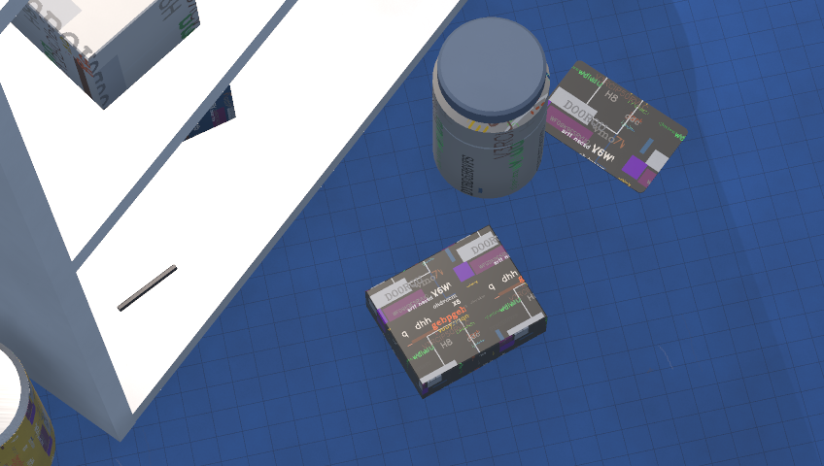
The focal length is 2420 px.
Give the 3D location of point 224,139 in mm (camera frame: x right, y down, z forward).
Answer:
(-118, -59, 1524)

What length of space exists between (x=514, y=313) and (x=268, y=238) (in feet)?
0.527

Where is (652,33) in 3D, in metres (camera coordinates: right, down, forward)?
(0.155, -0.129, 1.565)

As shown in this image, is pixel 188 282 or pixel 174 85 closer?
pixel 174 85

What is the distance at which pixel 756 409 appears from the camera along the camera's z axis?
1472mm

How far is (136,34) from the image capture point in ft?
3.973

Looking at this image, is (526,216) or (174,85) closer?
(174,85)

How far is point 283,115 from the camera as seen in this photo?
5.018 ft

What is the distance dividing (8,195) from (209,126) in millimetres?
421

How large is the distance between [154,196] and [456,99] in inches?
8.63

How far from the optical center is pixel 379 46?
1.546m

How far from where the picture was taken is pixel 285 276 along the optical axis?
1.506 metres

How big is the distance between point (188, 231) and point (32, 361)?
13.5 cm

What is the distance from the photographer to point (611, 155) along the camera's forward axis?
153.3cm

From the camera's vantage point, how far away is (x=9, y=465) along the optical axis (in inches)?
54.80

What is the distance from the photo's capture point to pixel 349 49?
5.072 ft
